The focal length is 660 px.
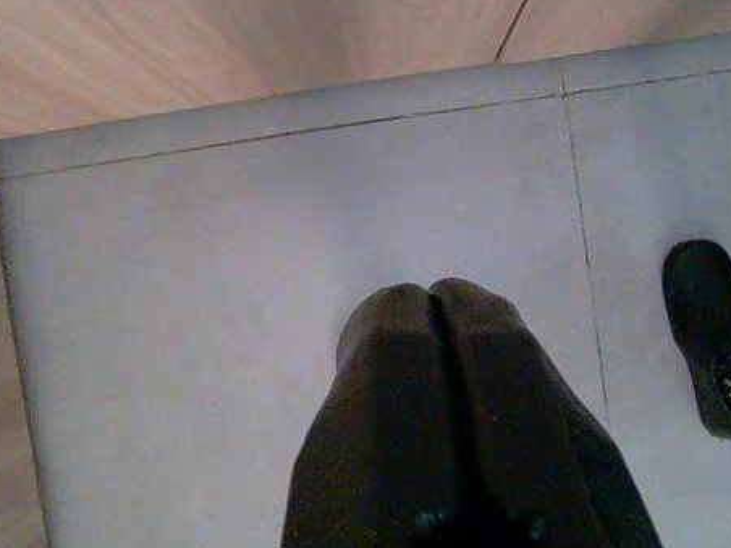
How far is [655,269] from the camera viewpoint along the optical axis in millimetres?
644

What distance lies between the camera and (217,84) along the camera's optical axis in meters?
0.550

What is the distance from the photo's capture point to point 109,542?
68.8cm

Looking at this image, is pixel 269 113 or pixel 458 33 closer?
pixel 458 33

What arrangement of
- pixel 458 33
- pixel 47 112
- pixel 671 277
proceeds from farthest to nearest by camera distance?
1. pixel 671 277
2. pixel 47 112
3. pixel 458 33

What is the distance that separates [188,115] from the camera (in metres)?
0.669

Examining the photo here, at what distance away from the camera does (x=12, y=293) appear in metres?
0.682

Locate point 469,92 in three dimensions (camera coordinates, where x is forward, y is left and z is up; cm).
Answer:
(64.9, -10.4, 18.1)

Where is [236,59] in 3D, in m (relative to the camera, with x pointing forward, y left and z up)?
(0.493, 0.096, 0.162)

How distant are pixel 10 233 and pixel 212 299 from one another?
0.221 m

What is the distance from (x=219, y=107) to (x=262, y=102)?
0.147ft

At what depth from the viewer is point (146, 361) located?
2.225ft

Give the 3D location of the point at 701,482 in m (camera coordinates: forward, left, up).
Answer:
(0.641, -0.333, -0.207)

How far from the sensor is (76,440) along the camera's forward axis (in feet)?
2.251

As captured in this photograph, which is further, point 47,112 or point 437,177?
point 437,177

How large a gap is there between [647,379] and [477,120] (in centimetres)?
30.8

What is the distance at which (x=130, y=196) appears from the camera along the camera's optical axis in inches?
26.50

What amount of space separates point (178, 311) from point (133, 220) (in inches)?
4.07

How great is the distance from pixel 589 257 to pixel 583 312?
0.181 feet

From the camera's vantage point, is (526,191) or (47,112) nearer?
(47,112)

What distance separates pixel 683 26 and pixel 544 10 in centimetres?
18.1

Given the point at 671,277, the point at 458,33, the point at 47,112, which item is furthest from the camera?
the point at 671,277

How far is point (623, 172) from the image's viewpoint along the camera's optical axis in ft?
2.107
